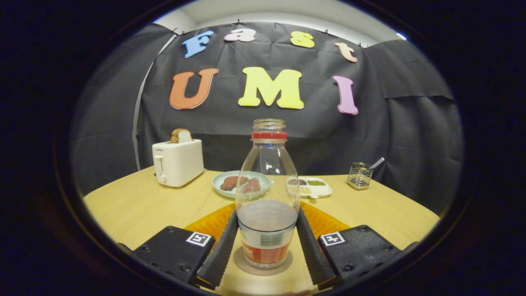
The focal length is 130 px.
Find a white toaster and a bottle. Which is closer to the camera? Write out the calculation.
White toaster: pixel (178, 157), depth ≈ 36.8 cm
Bottle: pixel (267, 188), depth ≈ 9.8 cm
Depths: 9.8 < 36.8
Closer: bottle
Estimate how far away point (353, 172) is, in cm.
48.4
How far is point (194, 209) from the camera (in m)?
0.28
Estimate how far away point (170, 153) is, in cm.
34.1
